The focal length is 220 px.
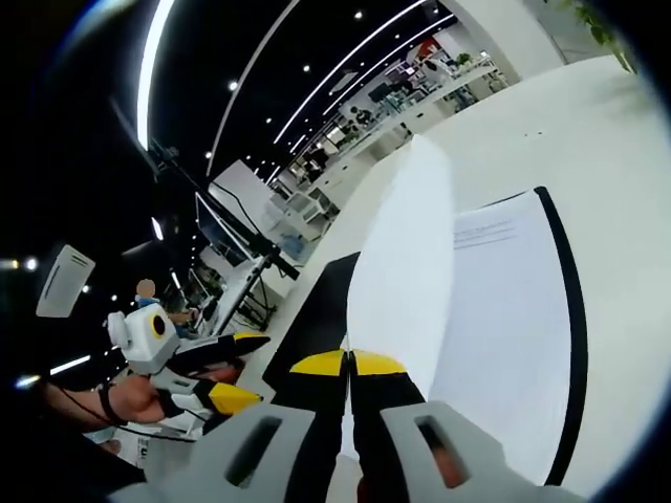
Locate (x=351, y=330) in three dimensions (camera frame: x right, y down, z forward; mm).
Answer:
(4, 41, 117)

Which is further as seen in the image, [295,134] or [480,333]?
[295,134]

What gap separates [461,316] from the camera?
17.8 centimetres

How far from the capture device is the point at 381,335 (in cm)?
11.9

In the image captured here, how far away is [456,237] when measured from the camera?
0.843ft

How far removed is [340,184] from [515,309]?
2773 mm

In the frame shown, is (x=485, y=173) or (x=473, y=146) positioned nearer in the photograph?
(x=485, y=173)

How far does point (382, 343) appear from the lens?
119 mm

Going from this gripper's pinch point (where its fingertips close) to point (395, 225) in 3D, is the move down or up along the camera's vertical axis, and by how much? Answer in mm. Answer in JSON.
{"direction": "up", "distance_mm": 83}

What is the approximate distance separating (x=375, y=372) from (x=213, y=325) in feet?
1.929

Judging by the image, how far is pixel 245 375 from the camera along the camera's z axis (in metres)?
0.450

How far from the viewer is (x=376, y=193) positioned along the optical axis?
0.688 meters

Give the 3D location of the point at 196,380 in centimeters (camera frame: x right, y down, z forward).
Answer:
(-14.5, 12.2, 15.7)

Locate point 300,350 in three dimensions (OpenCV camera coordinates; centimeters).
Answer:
(-7.7, 16.5, 36.1)

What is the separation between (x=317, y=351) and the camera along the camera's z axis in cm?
32.4

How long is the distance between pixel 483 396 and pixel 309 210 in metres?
3.360

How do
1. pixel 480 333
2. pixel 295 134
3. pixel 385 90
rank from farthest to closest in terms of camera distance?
1. pixel 295 134
2. pixel 385 90
3. pixel 480 333

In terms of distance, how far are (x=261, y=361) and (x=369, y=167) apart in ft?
8.693

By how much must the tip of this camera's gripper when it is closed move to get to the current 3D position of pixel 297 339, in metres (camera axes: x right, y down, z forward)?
(-0.093, 0.095, 0.271)

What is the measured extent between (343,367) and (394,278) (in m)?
0.063

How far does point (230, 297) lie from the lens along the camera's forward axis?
22.39 inches

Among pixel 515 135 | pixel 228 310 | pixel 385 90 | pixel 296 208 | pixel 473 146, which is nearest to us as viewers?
pixel 515 135

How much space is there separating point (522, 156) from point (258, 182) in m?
4.979

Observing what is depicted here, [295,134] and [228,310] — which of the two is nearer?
[228,310]

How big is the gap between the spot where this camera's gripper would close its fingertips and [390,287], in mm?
50

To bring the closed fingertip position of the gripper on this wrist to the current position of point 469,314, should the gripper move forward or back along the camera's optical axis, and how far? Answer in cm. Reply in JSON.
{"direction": "forward", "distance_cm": 4.7}

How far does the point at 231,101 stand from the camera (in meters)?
2.276
